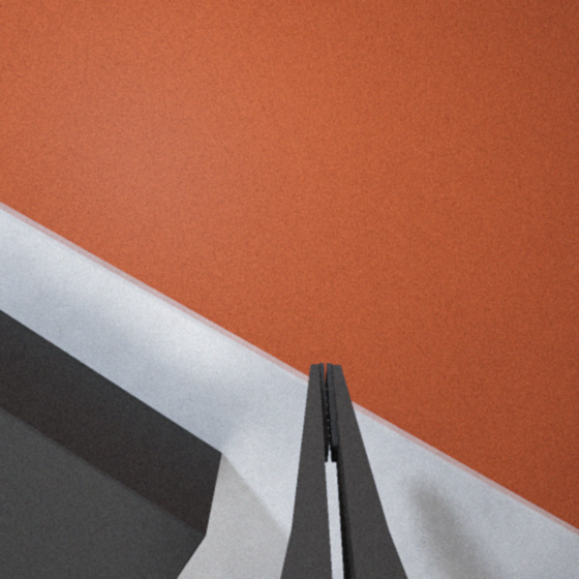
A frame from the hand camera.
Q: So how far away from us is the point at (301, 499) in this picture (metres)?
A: The depth is 0.100m.
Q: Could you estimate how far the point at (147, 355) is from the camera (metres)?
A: Roughly 0.206m.
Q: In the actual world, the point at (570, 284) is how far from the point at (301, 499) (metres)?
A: They're about 1.329m apart.
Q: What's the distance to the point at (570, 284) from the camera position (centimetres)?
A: Maybe 113.0cm.
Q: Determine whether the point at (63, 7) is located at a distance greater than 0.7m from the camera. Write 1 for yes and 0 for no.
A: 1
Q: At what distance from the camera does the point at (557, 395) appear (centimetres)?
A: Depth: 112.5cm.
